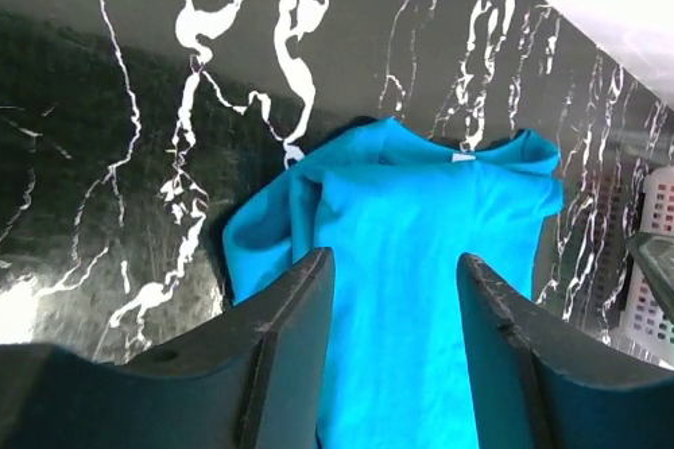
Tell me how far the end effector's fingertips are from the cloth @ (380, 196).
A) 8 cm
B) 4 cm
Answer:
A) 8 cm
